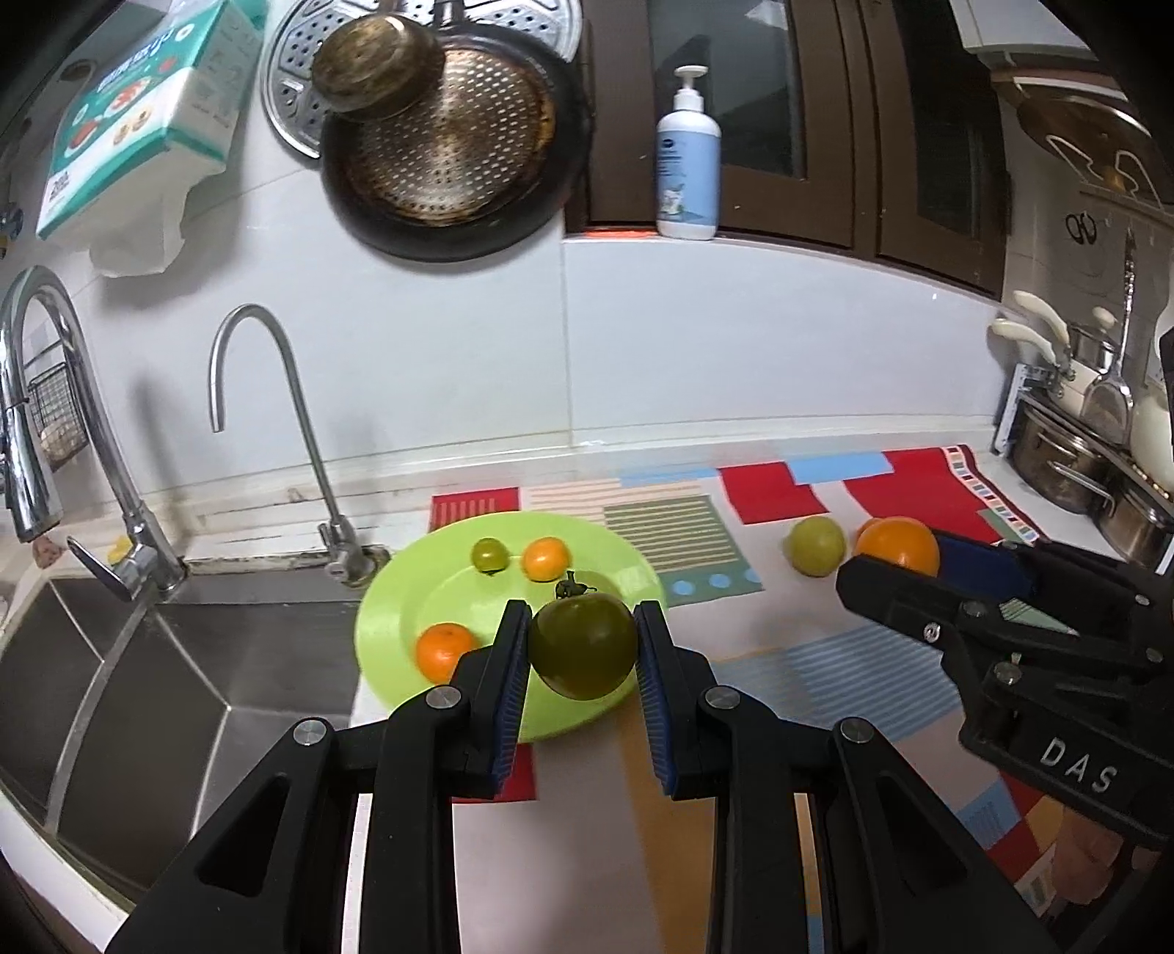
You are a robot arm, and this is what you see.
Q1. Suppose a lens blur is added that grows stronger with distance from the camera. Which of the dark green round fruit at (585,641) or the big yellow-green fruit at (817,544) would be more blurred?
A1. The big yellow-green fruit.

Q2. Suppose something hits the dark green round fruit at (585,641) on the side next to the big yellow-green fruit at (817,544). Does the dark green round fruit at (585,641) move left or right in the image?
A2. Left.

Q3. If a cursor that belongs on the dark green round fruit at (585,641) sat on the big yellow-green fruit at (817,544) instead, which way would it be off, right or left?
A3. Right.

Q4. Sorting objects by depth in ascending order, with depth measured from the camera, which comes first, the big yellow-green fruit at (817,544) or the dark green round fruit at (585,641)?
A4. The dark green round fruit.

